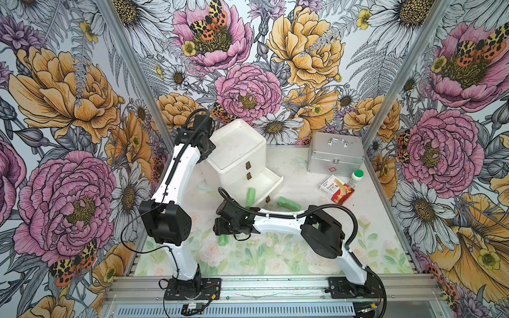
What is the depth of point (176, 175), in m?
0.520
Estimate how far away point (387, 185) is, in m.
1.074
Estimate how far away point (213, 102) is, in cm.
105.1
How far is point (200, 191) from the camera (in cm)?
104.0
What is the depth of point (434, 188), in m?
0.780
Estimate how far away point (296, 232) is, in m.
0.557
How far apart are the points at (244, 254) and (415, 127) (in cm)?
91.3
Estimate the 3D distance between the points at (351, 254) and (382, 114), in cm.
82.1
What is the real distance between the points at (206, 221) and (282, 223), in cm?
48.8
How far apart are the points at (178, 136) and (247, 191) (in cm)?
50.3
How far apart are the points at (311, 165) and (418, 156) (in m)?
0.458
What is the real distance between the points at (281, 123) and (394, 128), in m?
0.572
